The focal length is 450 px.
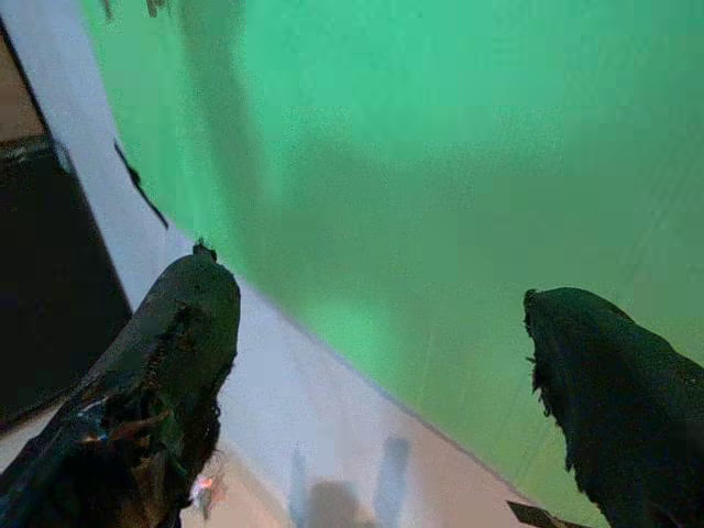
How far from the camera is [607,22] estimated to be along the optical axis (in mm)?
114

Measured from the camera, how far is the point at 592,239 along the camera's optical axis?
14.2 centimetres

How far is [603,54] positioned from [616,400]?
0.094m

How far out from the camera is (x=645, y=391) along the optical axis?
0.066 metres

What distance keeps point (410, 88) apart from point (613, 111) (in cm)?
7.3

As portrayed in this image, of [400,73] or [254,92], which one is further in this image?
[254,92]

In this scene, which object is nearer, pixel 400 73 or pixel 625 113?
pixel 625 113

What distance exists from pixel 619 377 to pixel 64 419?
0.266ft

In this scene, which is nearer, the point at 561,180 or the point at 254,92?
the point at 561,180

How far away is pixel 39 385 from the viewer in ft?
2.877

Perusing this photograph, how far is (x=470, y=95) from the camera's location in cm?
15.2

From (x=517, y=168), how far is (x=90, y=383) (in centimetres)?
13.7

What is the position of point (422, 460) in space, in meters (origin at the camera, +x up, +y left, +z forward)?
(-0.137, -0.049, 0.304)

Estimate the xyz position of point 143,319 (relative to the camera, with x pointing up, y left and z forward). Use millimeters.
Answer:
(-10, 34, 74)

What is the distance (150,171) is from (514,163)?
0.406 m

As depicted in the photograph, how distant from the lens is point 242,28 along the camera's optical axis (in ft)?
0.756

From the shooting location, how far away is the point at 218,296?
8.6 centimetres

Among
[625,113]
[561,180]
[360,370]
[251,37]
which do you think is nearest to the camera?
[625,113]

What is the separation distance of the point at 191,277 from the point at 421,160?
0.393ft

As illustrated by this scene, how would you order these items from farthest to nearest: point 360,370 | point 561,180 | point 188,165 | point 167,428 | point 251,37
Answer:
point 188,165, point 360,370, point 251,37, point 561,180, point 167,428

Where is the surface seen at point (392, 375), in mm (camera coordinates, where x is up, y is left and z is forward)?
(-73, -26, 279)

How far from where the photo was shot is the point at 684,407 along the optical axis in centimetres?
6.1

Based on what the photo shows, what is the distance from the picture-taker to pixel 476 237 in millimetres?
177
